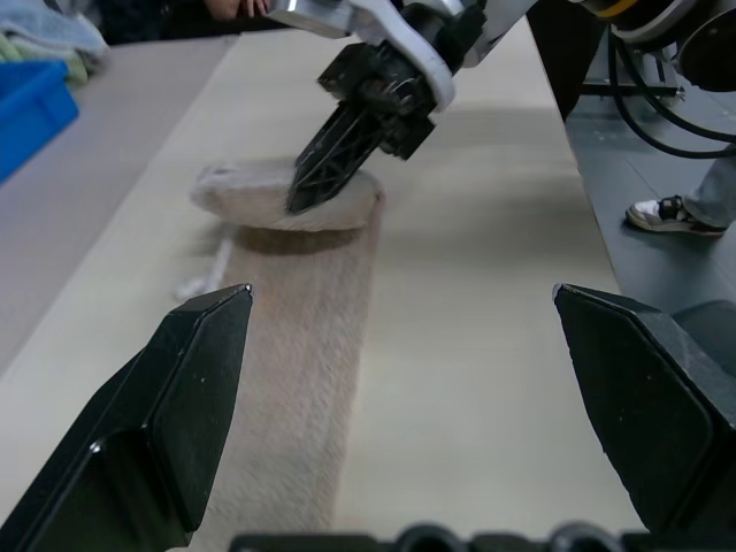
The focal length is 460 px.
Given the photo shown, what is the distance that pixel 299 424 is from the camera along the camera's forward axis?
229 mm

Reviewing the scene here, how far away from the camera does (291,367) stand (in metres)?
0.25

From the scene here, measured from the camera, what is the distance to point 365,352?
25.4 centimetres

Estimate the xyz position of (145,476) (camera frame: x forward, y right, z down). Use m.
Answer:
(0.062, -0.031, 0.027)

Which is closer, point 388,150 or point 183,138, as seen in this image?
point 388,150

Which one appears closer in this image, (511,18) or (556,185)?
(511,18)

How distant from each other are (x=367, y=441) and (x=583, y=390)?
148 millimetres

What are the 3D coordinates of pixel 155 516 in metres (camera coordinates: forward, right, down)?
(0.065, -0.031, 0.035)

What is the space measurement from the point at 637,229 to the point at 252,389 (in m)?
1.34

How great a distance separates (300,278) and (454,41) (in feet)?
0.54

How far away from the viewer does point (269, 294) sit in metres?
0.29

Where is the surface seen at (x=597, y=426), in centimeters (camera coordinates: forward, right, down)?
(8.6, 4.4, 2.8)

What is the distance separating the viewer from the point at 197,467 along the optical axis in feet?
0.23

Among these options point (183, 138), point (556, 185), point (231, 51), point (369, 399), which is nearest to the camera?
point (369, 399)

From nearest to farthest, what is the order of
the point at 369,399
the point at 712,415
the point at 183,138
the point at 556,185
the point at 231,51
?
the point at 712,415, the point at 369,399, the point at 556,185, the point at 183,138, the point at 231,51

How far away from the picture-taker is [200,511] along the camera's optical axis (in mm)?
71

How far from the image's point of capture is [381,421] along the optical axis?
0.23 m

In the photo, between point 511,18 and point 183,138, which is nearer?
point 511,18

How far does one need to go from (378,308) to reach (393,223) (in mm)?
73

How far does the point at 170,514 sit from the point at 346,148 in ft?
0.72

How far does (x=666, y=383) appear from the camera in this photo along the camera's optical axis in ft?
0.22

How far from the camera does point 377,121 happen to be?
255mm

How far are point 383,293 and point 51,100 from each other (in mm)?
458
